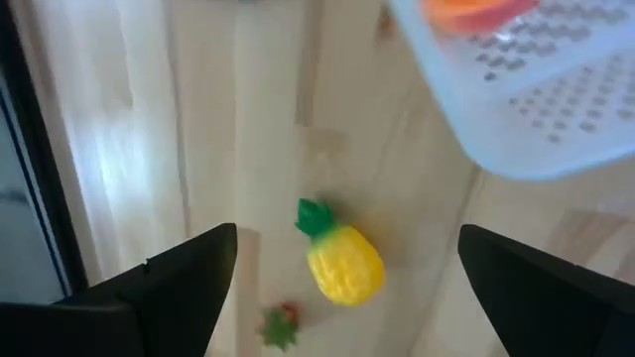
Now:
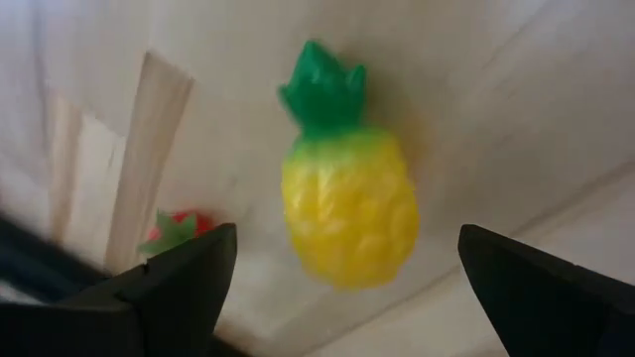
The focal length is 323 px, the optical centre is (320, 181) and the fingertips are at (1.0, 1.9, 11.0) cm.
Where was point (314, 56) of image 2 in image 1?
[302, 204]
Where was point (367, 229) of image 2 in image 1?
[346, 271]
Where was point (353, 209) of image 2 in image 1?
[336, 264]
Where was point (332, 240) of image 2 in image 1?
[334, 282]
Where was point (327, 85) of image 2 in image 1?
[311, 215]
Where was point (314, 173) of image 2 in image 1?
[317, 254]
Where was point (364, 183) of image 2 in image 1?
[337, 250]
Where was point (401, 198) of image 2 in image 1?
[357, 251]
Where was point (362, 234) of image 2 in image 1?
[344, 274]
